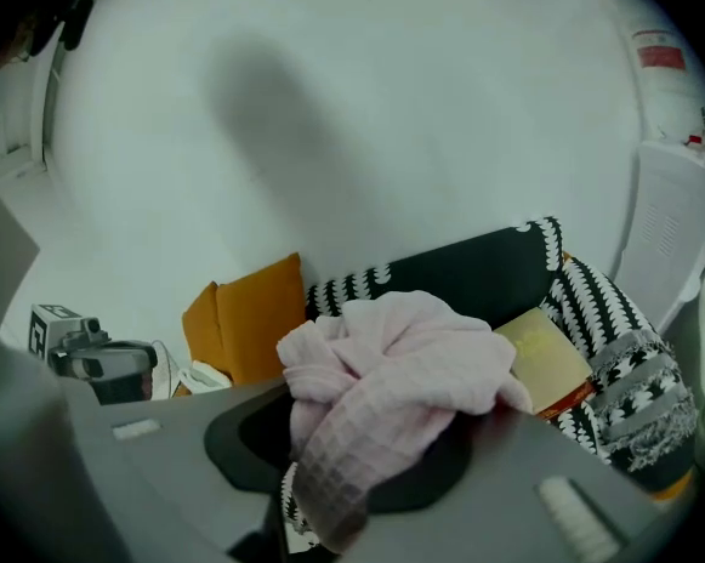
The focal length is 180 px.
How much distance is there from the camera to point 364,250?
522 millimetres

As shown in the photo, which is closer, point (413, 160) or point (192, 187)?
point (413, 160)

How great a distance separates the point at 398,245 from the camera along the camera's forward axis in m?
0.500

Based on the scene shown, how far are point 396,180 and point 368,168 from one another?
72 millimetres

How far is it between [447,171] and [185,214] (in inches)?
31.98

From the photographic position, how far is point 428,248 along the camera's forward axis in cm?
48.8

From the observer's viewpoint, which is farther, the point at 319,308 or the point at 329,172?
the point at 319,308

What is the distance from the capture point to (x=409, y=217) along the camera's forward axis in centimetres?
45.4

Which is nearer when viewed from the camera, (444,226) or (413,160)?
(413,160)

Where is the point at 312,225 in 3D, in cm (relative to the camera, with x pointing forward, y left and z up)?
(49.8, 11.2, 16.0)

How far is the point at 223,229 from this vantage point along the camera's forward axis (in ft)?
1.674

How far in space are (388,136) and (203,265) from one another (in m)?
0.747

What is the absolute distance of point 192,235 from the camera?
523 mm

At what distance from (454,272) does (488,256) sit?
0.344 feet

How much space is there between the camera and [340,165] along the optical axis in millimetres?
403

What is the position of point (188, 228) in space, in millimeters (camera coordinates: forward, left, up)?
(509, 585, 196)

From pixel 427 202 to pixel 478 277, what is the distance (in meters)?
0.247

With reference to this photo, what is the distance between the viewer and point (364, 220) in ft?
1.558

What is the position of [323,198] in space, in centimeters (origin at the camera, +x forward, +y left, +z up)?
(45.5, 7.5, 21.9)

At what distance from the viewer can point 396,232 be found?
1.579ft

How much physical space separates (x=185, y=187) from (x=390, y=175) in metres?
0.640
